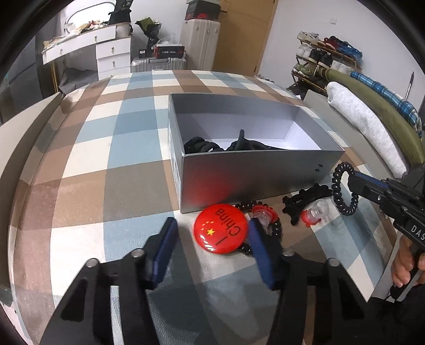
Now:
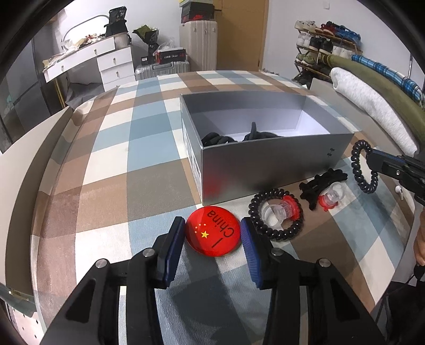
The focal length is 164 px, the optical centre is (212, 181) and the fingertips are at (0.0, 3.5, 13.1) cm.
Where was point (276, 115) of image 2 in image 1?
[266, 124]
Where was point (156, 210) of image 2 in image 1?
[133, 212]
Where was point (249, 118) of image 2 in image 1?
[238, 125]
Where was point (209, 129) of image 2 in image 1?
[195, 133]
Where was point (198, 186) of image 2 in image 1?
[177, 192]
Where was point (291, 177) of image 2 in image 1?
[274, 189]
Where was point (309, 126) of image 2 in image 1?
[299, 138]
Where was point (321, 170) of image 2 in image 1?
[306, 184]
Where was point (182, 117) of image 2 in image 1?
[169, 117]
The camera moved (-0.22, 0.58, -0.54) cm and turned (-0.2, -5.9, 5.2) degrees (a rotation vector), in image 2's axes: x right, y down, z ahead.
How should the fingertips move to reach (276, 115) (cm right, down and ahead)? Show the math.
Match in image 1: (266, 124)
Lens distortion: too large to triangulate
Depth ≈ 20.4 cm
Right of the camera ≈ 9.0 cm
Down from the camera ≈ -9.2 cm
From the fingertips = (right, down, depth) − fingertips = (9.0, -9.2, 20.4) − (0.0, 3.5, 13.1) = (9.0, -12.7, 7.3) cm
Between the fingers? no
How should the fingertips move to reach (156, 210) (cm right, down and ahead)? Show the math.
Match in image 1: (133, 212)
Lens distortion: small
With the camera's turn undone = (133, 212) rotated by (0.2, 5.9, -5.2) degrees = (156, 216)
Parallax in y = 216 − 210 = 6 px, too small to triangulate
Depth ≈ 13.8 cm
Right of the camera ≈ -4.9 cm
Down from the camera ≈ 2.5 cm
From the fingertips = (right, down, depth) − fingertips = (-4.9, 2.5, 13.8) − (0.0, 3.5, 13.1) = (-4.9, -1.0, 0.7) cm
Between the fingers? maybe
